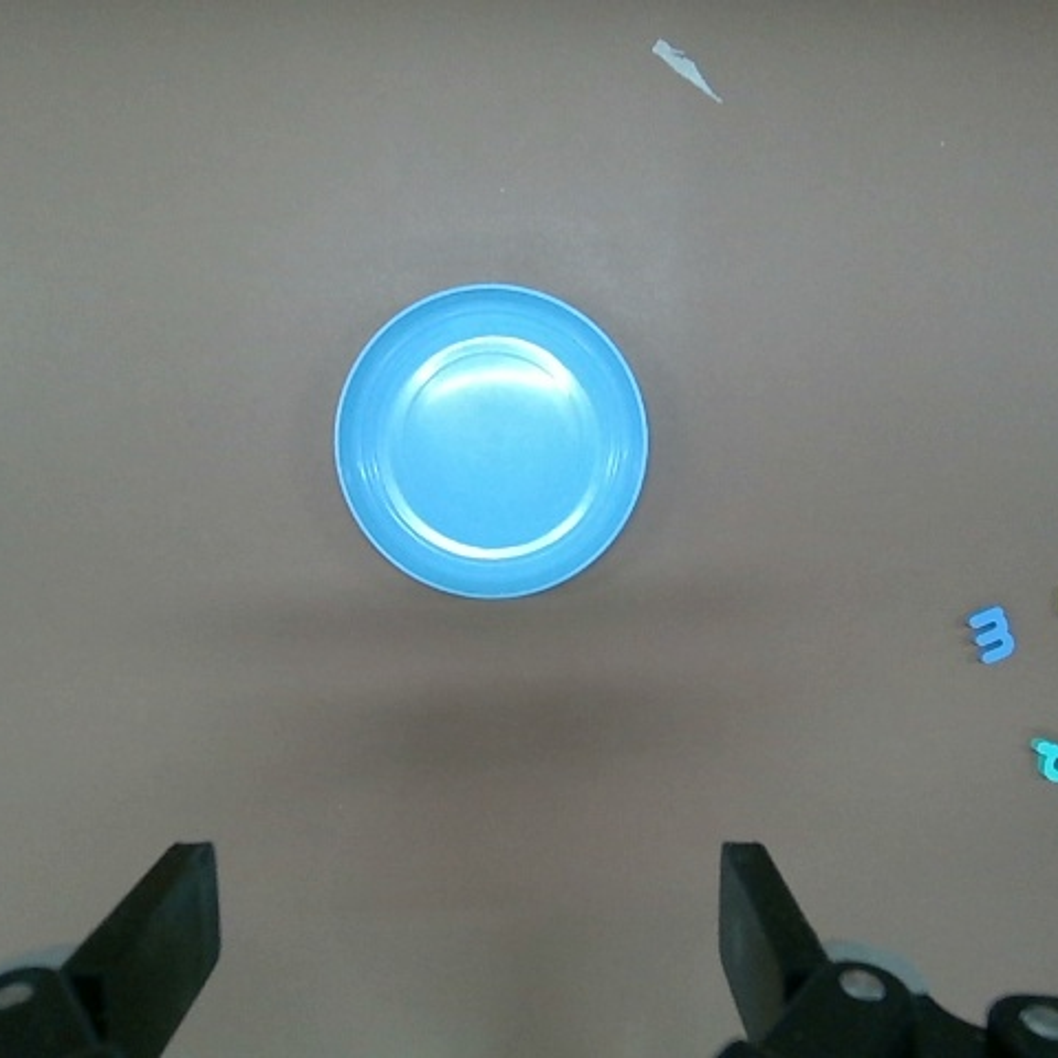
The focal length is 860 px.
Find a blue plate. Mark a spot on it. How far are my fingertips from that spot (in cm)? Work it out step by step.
Where the fingertips would meet: at (471, 861), depth ≈ 16.4 cm
Blue plate: at (490, 413), depth ≈ 55.4 cm
Ahead = object depth − fingertip depth = 55.4 − 16.4 = 39.0 cm
Right of the fingertips ≈ -1.2 cm
Down from the fingertips ≈ -14.3 cm
Distance = √(ahead² + right² + down²) = √(39.0² + (-1.2)² + (-14.3)²) = 41.6 cm
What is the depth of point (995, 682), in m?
0.591
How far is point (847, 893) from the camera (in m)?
0.610
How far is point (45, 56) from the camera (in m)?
0.523
